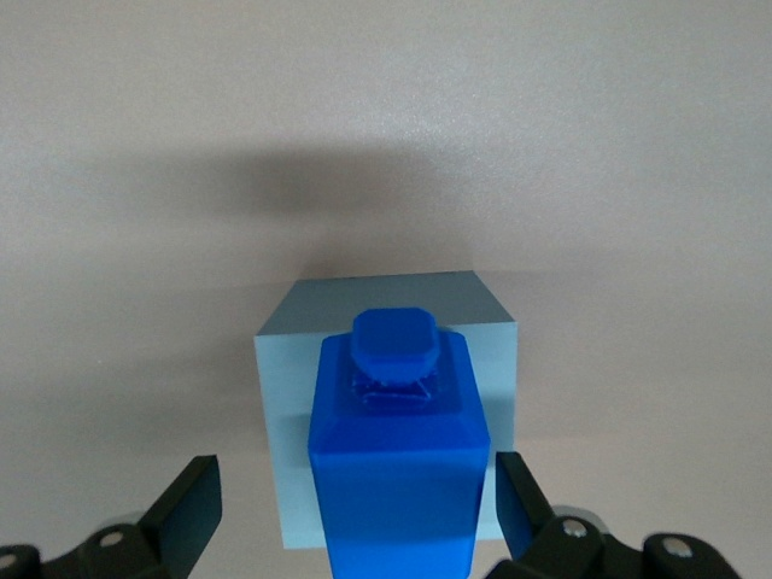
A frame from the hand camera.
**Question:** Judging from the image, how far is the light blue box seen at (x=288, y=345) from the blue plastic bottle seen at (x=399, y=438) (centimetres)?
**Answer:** About 6.2 cm

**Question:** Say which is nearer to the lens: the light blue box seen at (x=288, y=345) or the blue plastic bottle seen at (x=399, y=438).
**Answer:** The blue plastic bottle

